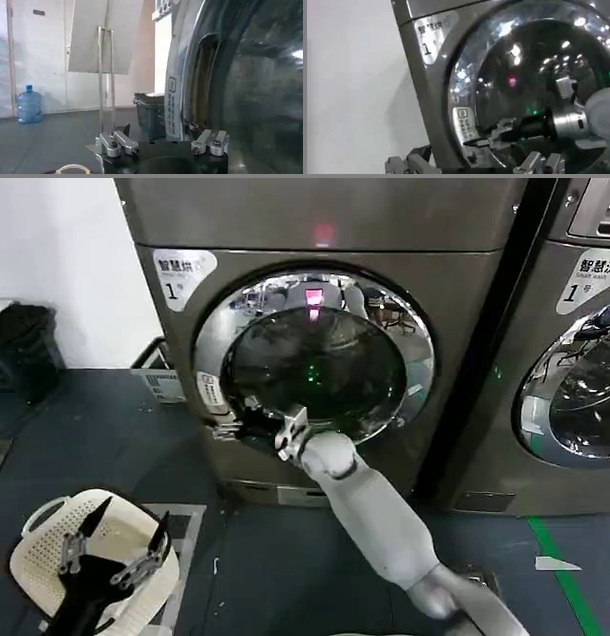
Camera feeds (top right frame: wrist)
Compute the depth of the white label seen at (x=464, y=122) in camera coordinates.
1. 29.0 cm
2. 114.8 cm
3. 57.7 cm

3. 57.7 cm

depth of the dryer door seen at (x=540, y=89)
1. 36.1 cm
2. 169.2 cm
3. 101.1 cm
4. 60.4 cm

4. 60.4 cm

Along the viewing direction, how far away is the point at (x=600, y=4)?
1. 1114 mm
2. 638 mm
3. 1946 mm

2. 638 mm

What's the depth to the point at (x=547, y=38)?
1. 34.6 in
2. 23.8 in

2. 23.8 in

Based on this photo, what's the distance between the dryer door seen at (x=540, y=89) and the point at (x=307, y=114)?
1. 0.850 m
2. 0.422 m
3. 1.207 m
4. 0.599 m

3. 1.207 m

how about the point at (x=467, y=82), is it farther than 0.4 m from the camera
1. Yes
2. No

1. Yes

